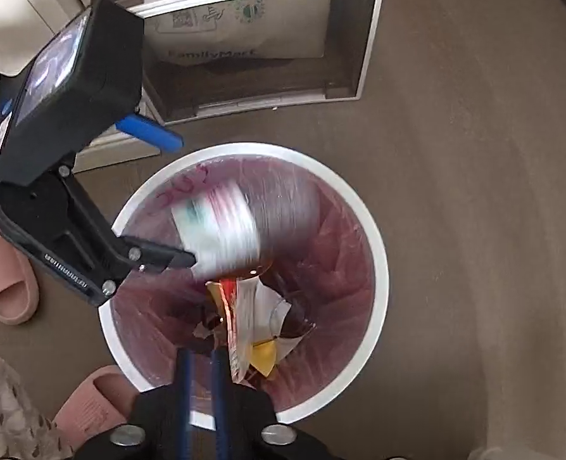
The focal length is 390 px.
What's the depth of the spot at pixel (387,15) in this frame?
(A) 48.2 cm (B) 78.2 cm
(B)
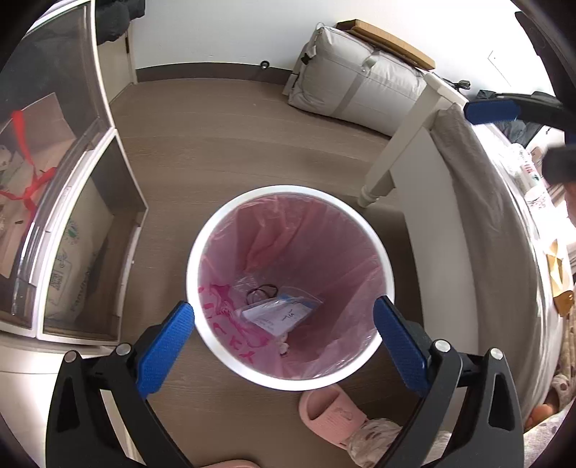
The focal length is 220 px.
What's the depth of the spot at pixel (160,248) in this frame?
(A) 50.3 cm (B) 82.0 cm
(A)
